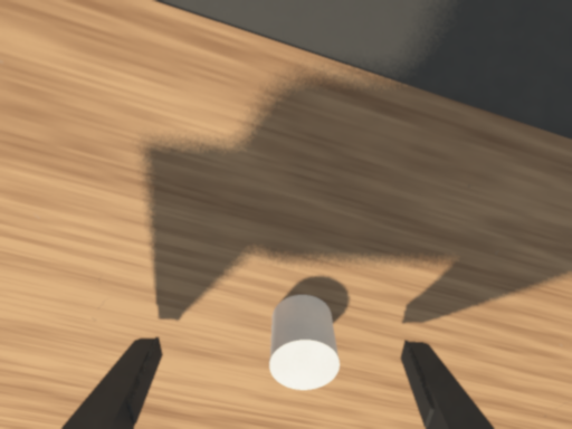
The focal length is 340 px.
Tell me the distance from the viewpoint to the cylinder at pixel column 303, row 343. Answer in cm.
11.0 centimeters.

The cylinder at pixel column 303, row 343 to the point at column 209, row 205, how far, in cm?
5.4 centimeters.

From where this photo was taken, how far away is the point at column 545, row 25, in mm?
92 millimeters.

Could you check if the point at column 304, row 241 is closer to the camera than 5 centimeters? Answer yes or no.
No.

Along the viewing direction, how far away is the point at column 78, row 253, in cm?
12.1 centimeters.

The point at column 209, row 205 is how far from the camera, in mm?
113 millimeters.

